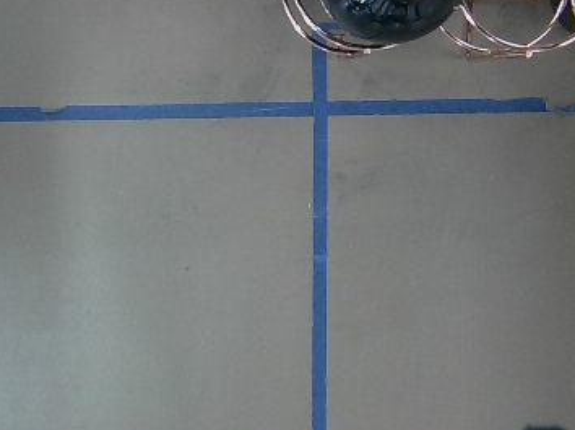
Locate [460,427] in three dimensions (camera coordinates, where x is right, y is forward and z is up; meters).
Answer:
(0.122, 0.558, -0.151)

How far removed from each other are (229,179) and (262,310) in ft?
0.31

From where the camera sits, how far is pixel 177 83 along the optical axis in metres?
0.50

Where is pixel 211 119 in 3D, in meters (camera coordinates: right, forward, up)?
(-0.051, 0.510, 0.065)

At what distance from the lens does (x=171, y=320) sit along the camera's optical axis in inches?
20.89

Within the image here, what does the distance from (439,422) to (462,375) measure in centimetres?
3.8

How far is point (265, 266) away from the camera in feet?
1.74

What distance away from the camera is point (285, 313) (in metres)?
0.54

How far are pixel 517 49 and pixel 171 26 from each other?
23.3 centimetres

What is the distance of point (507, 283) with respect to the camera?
1.783 ft

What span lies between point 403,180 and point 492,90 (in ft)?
0.28

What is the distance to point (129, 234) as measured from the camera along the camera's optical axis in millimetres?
519

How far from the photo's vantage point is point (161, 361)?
53.5 centimetres

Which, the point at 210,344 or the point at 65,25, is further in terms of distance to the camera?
the point at 210,344

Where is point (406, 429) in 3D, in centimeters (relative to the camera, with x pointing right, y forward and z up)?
(8.4, 55.6, -15.2)

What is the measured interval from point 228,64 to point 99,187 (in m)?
0.12

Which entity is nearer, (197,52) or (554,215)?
(197,52)

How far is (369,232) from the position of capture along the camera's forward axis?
531 millimetres

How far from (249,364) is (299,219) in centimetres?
10.9

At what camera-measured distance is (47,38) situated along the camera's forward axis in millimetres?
493
